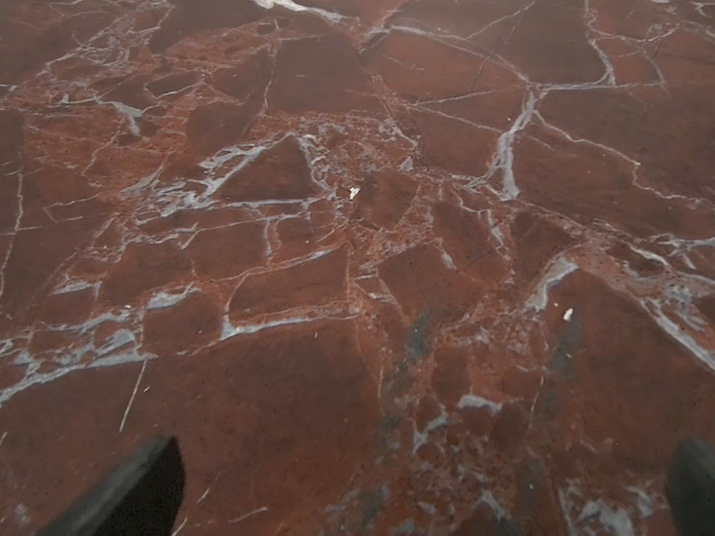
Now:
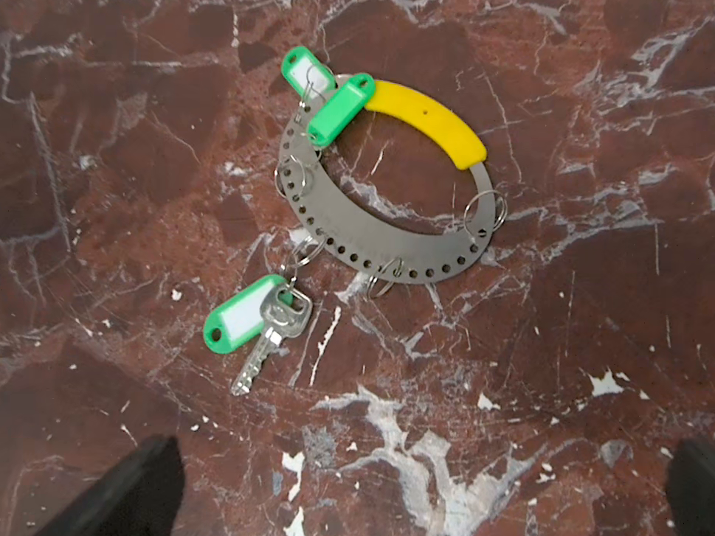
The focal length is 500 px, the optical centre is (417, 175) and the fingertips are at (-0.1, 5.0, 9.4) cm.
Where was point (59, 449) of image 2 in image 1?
out of view
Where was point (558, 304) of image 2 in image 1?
out of view
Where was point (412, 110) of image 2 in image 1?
out of view
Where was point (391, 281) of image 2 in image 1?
out of view
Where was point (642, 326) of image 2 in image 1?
[64, 514]
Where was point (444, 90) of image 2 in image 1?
out of view
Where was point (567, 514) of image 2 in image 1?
out of view
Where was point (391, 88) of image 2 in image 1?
out of view
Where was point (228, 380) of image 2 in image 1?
out of view
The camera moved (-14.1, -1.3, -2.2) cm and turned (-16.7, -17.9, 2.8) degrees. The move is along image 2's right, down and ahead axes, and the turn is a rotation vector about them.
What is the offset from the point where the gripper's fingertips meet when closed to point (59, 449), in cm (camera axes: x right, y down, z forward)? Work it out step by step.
Same point in image 1: out of view, so can't triangulate
Estimated depth ≈ 25.0 cm
Right of the camera ≈ -18.0 cm
Down from the camera ≈ 12.8 cm
Offset = (right, down, depth) - fingertips = (-18.0, 12.8, 25.0) - (-0.1, 5.0, 9.4) = (-17.9, 7.8, 15.6) cm
Would the fingertips close on that exact spot? no
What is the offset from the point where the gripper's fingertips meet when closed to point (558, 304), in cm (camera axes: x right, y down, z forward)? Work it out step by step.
Same point in image 1: out of view, so can't triangulate
Estimated depth ≈ 22.2 cm
Right of the camera ≈ 6.2 cm
Down from the camera ≈ 5.4 cm
Offset = (right, down, depth) - fingertips = (6.2, 5.4, 22.2) - (-0.1, 5.0, 9.4) = (6.3, 0.4, 12.8) cm
Would the fingertips close on that exact spot? no
